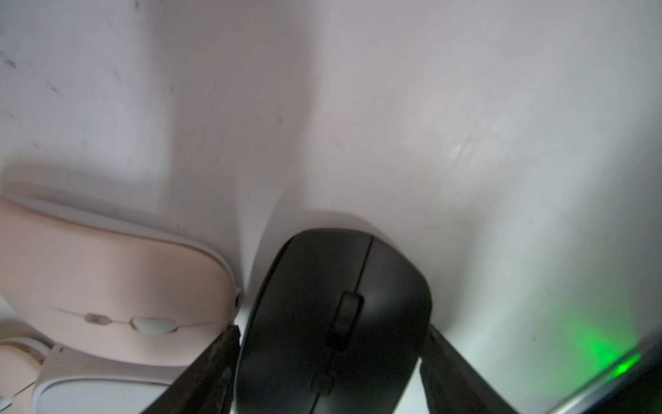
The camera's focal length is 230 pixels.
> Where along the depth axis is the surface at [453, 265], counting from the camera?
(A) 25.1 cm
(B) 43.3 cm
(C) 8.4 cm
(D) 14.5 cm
C
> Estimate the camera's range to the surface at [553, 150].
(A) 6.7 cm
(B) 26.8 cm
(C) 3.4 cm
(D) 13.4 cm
A
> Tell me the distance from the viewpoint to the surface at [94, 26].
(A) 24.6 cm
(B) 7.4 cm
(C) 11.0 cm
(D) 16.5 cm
B
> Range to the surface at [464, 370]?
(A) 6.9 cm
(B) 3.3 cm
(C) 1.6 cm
A
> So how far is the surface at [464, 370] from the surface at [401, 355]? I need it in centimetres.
1.8 cm
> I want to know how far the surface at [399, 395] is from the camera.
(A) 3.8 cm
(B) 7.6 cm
B
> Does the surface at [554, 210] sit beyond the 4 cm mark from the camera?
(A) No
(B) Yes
B
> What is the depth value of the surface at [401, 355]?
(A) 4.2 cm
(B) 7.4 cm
B
